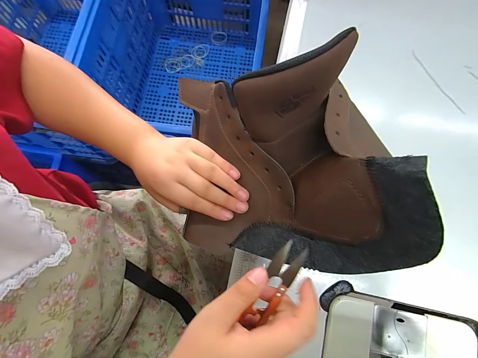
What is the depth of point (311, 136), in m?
0.153
